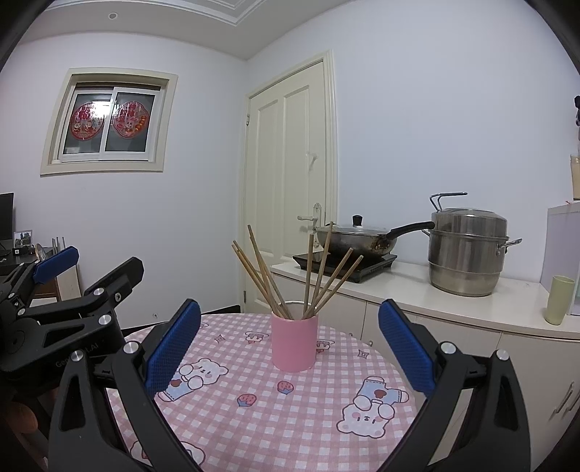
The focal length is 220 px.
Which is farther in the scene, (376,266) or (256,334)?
(376,266)

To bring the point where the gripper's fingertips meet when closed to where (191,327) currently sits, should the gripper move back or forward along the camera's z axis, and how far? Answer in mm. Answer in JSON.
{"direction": "back", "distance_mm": 32}

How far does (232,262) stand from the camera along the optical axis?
1.917 m

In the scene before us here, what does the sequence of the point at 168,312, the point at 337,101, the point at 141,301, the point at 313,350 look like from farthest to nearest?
the point at 168,312 → the point at 141,301 → the point at 337,101 → the point at 313,350

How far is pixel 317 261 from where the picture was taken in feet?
2.509

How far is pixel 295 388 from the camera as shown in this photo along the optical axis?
300mm

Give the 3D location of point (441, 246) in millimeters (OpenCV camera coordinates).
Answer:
(449, 27, 551)

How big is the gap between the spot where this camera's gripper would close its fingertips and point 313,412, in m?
0.242

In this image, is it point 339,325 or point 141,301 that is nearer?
point 339,325

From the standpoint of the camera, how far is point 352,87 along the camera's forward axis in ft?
3.410

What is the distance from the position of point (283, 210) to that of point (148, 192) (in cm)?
100.9

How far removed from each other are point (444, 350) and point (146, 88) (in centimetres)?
214.0

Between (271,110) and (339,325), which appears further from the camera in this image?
(271,110)

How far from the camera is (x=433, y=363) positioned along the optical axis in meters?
0.060

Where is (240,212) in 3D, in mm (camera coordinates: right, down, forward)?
(-411, -213, 1879)

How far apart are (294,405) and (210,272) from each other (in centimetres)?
166.3

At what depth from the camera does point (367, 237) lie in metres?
0.702

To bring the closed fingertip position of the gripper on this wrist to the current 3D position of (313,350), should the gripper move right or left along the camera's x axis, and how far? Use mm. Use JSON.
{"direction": "right", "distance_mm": 40}

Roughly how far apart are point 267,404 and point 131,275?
0.885 ft

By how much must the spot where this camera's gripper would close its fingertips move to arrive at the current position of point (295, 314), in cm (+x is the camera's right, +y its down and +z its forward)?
(1.0, 10.8, 27.4)

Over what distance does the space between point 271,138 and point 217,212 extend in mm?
739

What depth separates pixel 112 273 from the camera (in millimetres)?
105

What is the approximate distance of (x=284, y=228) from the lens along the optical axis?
151.7cm

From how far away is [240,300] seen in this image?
1.974 m

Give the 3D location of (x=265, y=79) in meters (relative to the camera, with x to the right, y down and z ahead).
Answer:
(-0.206, -1.351, 1.580)

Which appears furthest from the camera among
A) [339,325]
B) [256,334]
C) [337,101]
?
[337,101]

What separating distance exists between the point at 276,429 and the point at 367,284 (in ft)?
1.653
